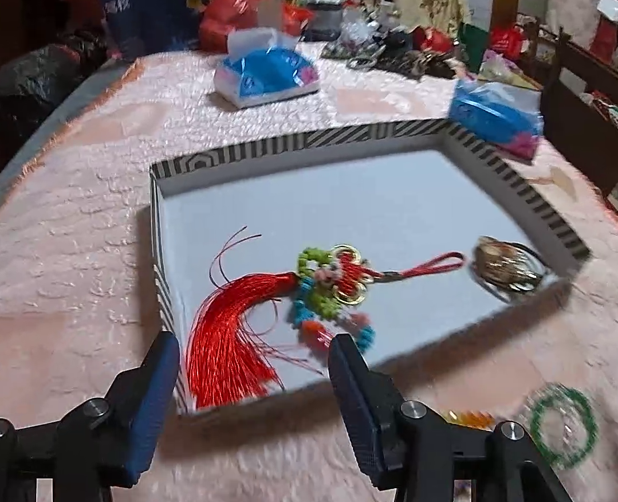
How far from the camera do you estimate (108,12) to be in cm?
57.2

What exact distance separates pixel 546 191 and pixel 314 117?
12.09 inches

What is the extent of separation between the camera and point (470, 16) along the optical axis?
2358mm

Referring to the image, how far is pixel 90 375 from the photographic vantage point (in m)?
0.182

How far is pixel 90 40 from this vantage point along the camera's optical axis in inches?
32.42

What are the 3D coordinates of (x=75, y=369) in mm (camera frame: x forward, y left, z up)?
(183, 149, -78)

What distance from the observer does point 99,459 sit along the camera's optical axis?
5.6 cm

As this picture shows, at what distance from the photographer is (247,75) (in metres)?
0.435

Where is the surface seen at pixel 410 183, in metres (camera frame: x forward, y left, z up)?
(0.331, -0.100, 0.065)

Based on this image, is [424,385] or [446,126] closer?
[424,385]

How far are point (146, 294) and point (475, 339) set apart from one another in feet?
0.759

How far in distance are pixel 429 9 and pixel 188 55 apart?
8.608 ft

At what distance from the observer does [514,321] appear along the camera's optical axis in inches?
8.92

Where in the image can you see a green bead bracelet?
(563, 425)

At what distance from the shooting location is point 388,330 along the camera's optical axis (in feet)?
0.721

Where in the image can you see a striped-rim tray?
[165, 239]

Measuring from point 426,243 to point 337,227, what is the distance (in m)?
0.074

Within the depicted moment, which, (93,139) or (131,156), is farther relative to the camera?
(93,139)

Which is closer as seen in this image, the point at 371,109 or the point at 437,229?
the point at 437,229
